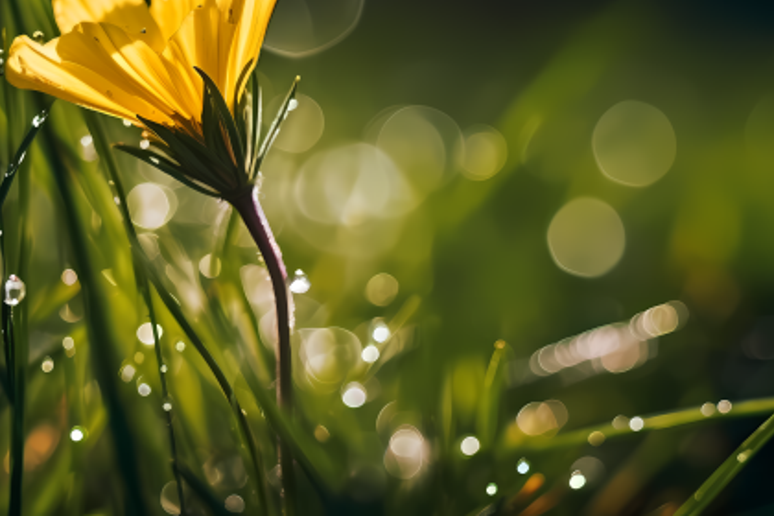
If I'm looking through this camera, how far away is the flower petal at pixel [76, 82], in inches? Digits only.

4.0

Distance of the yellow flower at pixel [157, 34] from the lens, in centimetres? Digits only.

11.2

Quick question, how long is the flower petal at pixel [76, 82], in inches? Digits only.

0.6

